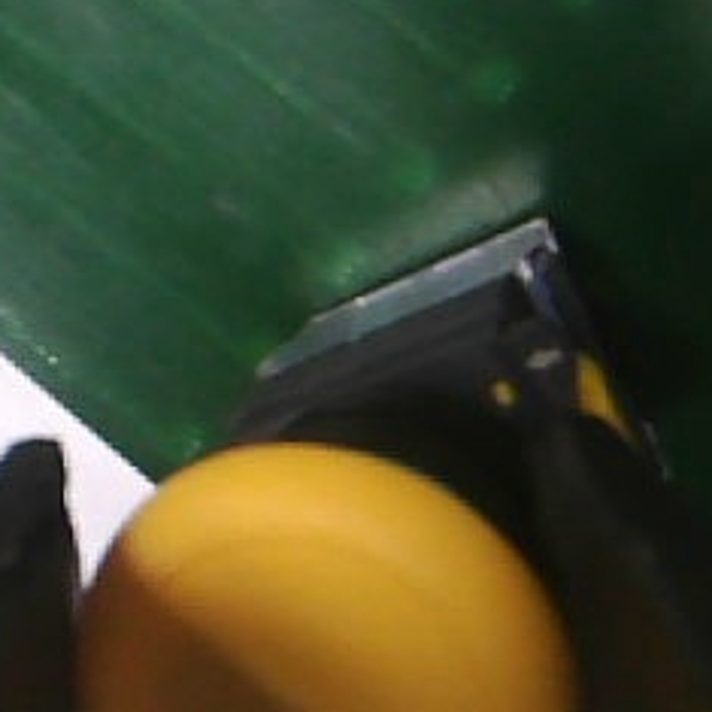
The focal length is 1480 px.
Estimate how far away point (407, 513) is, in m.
0.097
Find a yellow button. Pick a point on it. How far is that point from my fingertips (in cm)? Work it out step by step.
Where the fingertips would meet: at (322, 547), depth ≈ 11.7 cm
Yellow button: at (325, 662), depth ≈ 9.6 cm
Forward = object depth − fingertip depth = 9.6 − 11.7 = -2.1 cm
Right of the fingertips ≈ 0.0 cm
Down from the fingertips ≈ 0.1 cm
Straight-line distance = √(forward² + right² + down²) = √((-2.1)² + 0.0² + 0.1²) = 2.1 cm
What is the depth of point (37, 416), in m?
0.251
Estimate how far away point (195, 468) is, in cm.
10.4
